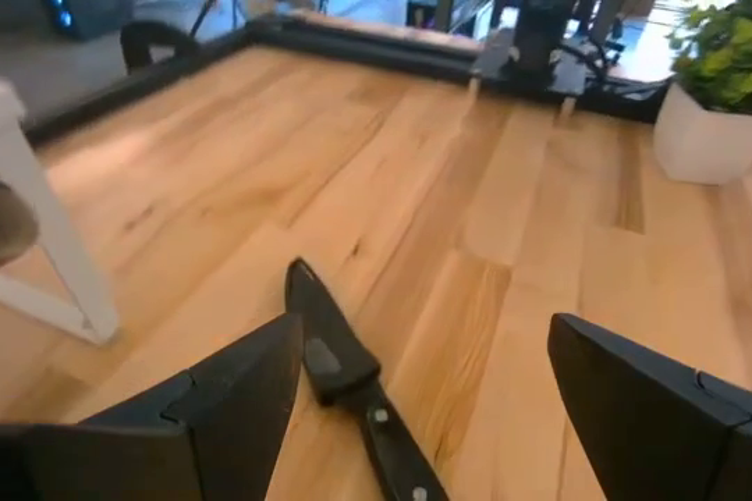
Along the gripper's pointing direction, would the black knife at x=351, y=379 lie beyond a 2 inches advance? yes
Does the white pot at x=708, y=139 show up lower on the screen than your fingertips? no
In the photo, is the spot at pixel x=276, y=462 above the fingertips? no
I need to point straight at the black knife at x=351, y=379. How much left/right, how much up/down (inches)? 1.2 inches to the left, then 2.9 inches down
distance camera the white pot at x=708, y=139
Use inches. about 14.3 inches
